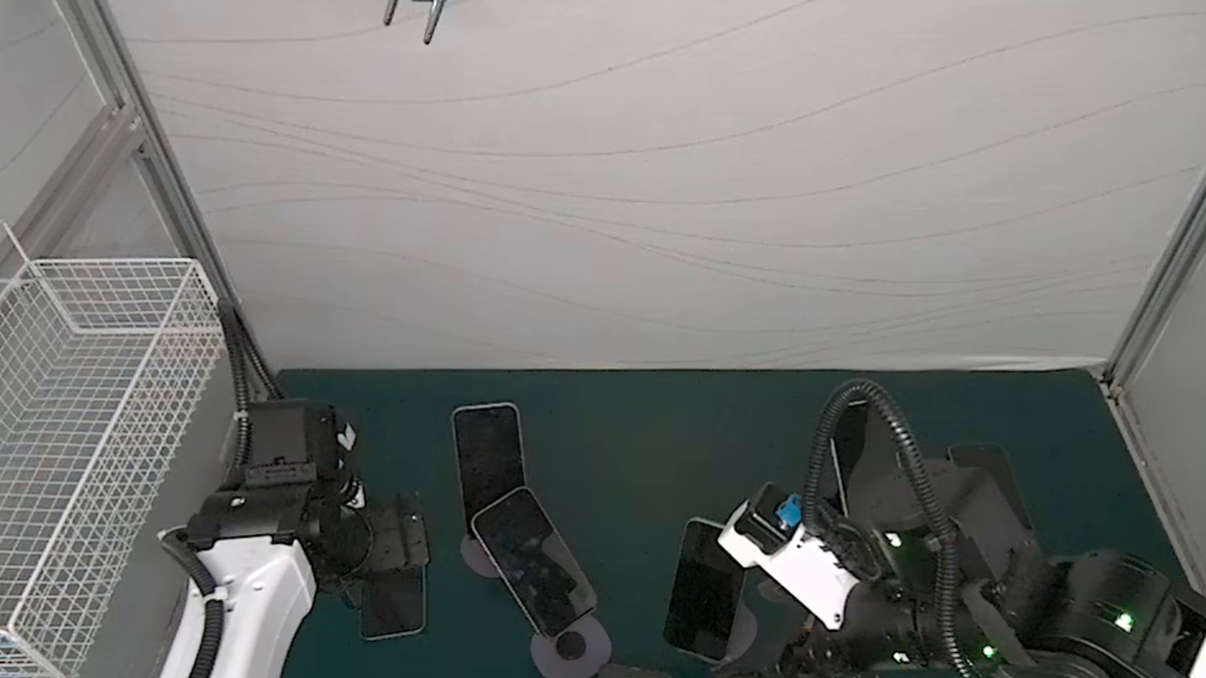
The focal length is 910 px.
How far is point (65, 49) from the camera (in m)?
0.880
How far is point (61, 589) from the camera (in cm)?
59.7
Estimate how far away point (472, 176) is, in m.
1.039
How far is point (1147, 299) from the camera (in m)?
1.173
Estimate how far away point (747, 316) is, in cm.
119.9
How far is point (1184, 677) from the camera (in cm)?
43.7
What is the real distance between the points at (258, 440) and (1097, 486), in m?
0.955
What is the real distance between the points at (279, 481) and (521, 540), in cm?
30.3
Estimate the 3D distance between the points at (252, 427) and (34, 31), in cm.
49.6
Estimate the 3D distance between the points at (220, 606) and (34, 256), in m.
0.463
